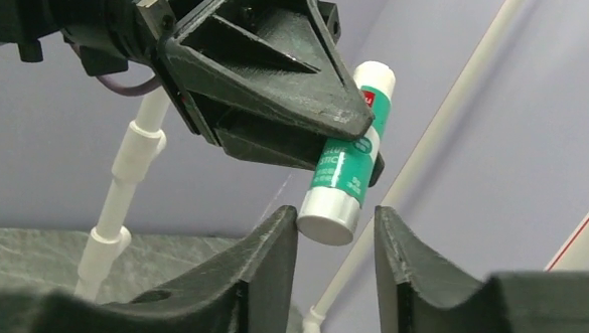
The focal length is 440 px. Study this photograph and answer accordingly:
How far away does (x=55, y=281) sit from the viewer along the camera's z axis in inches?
27.35

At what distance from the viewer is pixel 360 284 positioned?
79.2 centimetres

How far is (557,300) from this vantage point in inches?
1.20

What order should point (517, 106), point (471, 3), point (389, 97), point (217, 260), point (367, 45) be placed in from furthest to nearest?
point (367, 45) > point (471, 3) > point (517, 106) > point (389, 97) > point (217, 260)

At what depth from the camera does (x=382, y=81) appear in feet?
0.558

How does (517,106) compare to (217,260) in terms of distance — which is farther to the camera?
(517,106)

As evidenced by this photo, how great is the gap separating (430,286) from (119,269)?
0.776 meters

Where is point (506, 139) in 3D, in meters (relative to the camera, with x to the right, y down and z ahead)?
(0.322, -0.041, 0.626)

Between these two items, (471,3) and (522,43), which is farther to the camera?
(471,3)

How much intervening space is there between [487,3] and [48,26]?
0.656 meters

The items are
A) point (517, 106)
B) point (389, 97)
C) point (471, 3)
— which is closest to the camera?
point (389, 97)

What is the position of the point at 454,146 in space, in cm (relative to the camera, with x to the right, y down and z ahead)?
(26.5, -3.3, 69.4)

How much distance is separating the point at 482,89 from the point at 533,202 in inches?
7.95

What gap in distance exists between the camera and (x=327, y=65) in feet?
0.560

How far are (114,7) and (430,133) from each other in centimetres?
55.5

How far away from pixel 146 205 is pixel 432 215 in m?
0.533

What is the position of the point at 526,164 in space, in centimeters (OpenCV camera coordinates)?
(33.8, -0.3, 59.8)

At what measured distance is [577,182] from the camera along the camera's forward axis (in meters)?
0.541

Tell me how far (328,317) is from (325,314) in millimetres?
13

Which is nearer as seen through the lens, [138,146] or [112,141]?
[138,146]

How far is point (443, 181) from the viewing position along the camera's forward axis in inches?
27.52

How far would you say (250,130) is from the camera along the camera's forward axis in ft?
0.635

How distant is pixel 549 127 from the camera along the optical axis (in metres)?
0.580
